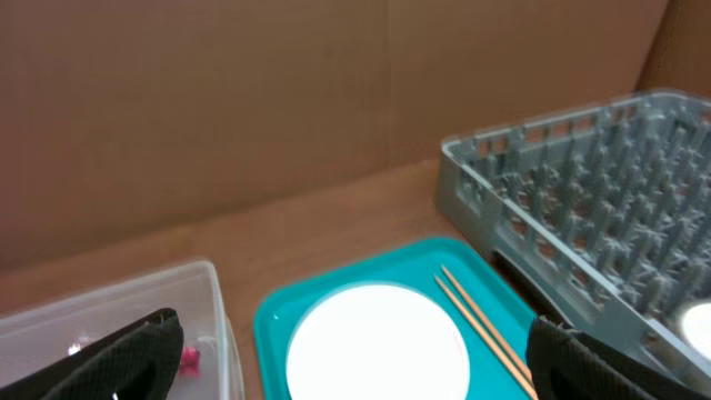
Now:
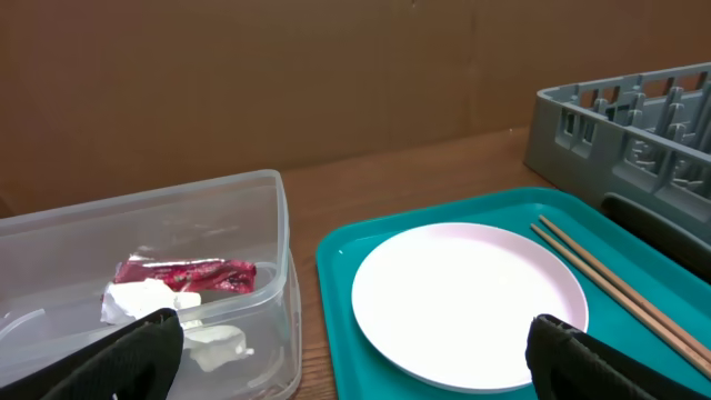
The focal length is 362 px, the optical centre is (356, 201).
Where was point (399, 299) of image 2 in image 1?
[326, 368]
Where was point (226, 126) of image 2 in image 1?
[151, 182]
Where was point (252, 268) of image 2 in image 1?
[196, 353]
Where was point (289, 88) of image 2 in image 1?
[214, 143]
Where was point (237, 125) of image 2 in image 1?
[163, 180]
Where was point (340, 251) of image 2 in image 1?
[275, 316]
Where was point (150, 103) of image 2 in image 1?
[65, 168]
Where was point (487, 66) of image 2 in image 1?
[401, 110]
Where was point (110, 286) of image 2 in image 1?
out of view
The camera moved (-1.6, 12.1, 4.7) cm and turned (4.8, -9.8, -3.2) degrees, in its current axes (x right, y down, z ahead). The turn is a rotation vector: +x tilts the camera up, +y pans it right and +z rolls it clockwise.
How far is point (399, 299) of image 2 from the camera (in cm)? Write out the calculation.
Match in image 1: (326, 368)
Lens distortion: small
Corrected for the turn = (326, 368) rotated by (-4.8, 9.8, 3.2) degrees = (378, 406)
Disparity in y = 406 - 299 = 107 px
Pixels from centre = 406 - 201 = 205 px
Depth = (focal length * move down - pixels from centre * move ahead) / disparity = (362 * 12.1 - 205 * 4.7) / 107 = (4380.2 - 963.5) / 107 = 3416.7 / 107 = 31.9 cm
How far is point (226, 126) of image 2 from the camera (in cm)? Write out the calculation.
Match in image 1: (151, 182)
Lens distortion: small
Corrected for the turn = (151, 182) rotated by (-4.8, 9.8, 3.2) degrees = (227, 204)
Disparity in y = 204 - 126 = 78 px
Pixels from centre = 204 - 201 = 3 px
Depth = (focal length * move down - pixels from centre * move ahead) / disparity = (362 * 12.1 - 3 * 4.7) / 78 = (4380.2 - 14.1) / 78 = 4366.1 / 78 = 56.0 cm
